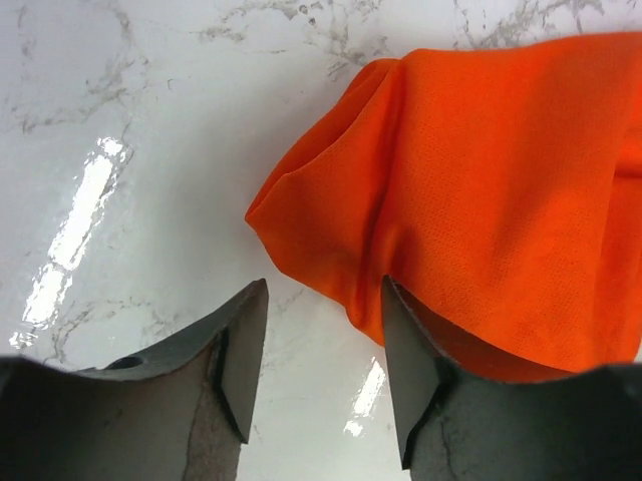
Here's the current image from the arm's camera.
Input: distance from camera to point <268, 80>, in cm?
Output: Around 16 centimeters
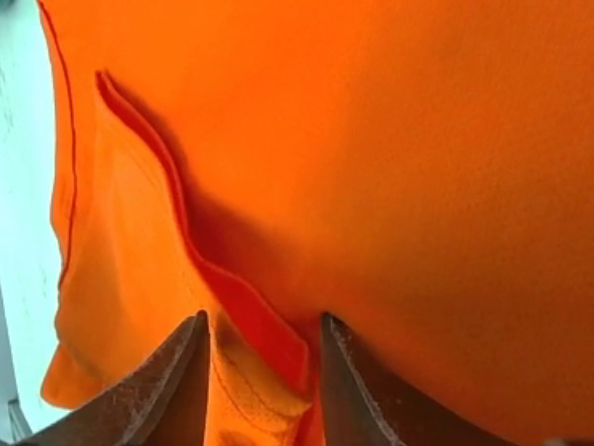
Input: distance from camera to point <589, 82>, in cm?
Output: Around 9 centimeters
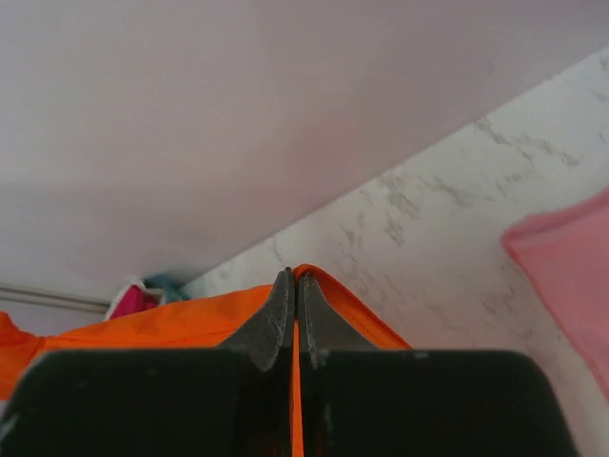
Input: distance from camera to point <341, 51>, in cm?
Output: Around 42 centimeters
